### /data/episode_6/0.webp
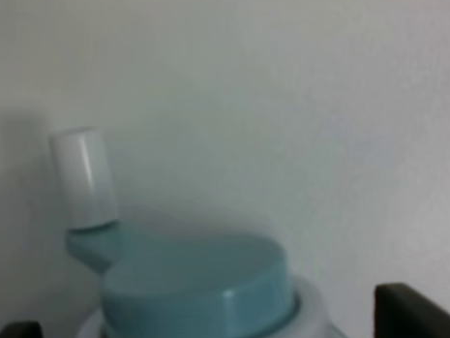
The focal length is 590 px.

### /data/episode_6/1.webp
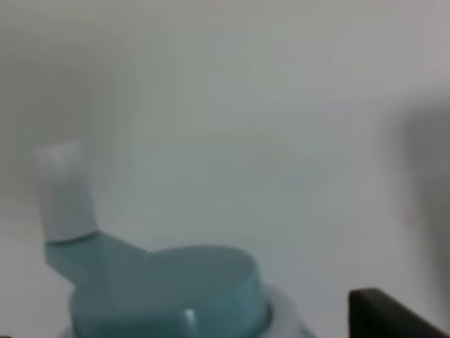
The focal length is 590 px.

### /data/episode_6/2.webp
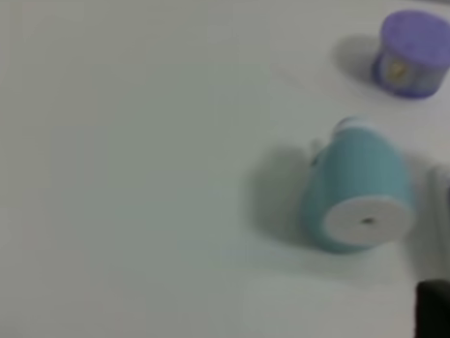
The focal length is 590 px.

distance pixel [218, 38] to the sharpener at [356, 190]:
273mm
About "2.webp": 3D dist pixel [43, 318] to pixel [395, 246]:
252mm
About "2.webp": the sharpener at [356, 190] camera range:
376mm
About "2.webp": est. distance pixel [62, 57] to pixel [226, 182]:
199mm
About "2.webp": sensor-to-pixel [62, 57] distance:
530mm
